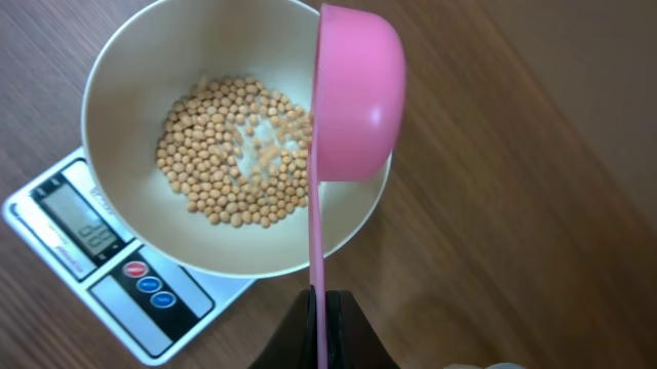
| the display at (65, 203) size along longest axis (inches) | 2 |
